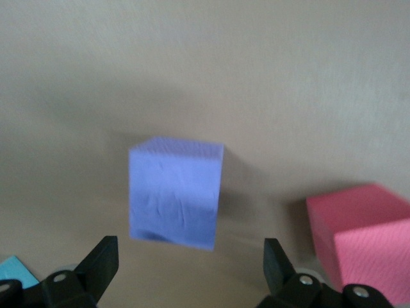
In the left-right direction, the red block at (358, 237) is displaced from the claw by 11 cm to the right.
